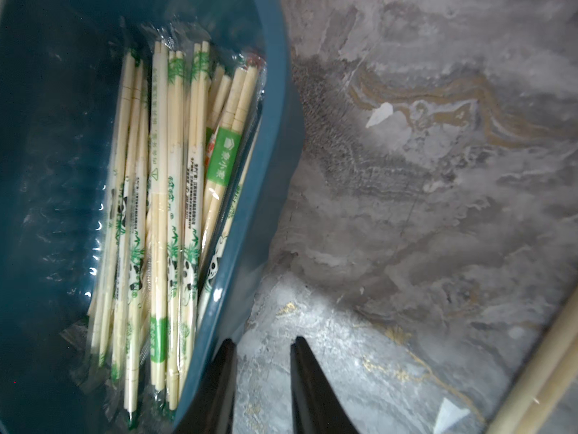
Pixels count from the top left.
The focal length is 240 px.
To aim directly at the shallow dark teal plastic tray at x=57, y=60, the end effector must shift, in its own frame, up.
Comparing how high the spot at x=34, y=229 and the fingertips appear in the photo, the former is higher.
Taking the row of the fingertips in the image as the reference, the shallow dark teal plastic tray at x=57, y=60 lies above it.
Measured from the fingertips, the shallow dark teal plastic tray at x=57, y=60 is 17.4 cm away.
